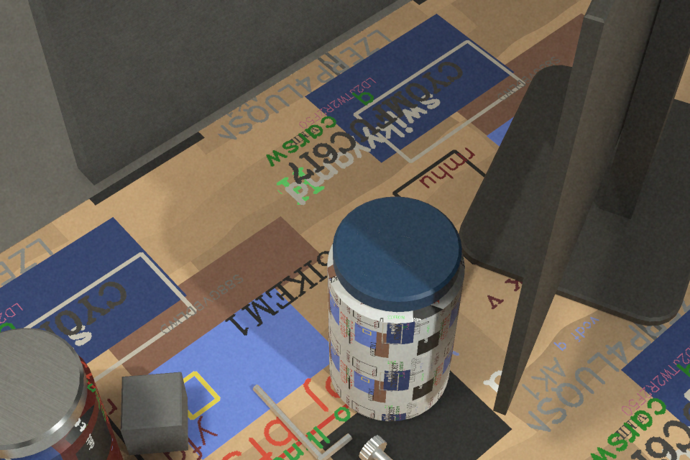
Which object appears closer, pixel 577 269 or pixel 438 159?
pixel 577 269

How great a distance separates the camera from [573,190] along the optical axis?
0.568m

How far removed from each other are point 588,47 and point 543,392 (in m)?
0.390

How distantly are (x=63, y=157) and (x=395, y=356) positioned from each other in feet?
4.623

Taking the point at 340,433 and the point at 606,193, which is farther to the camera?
the point at 606,193

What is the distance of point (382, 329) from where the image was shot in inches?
26.09

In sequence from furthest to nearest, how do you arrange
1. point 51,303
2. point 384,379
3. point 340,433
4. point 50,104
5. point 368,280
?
point 50,104
point 51,303
point 340,433
point 384,379
point 368,280

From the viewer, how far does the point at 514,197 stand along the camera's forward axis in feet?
2.834

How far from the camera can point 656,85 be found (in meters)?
0.741

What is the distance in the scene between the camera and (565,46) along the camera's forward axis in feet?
3.199

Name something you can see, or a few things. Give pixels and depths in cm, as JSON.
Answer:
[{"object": "cube", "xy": [154, 413], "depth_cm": 72.2}, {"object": "jar", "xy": [393, 306], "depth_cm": 64.7}]

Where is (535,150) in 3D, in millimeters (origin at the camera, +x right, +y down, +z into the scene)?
(151, -63, 892)

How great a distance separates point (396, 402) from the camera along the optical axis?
73.4cm

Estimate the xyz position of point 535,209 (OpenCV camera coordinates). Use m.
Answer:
(0.145, -0.016, 0.857)

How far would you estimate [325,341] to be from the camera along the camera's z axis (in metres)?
0.799

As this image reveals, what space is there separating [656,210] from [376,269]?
0.986ft

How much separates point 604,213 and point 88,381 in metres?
0.414

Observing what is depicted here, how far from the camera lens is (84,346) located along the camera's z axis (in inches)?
31.37
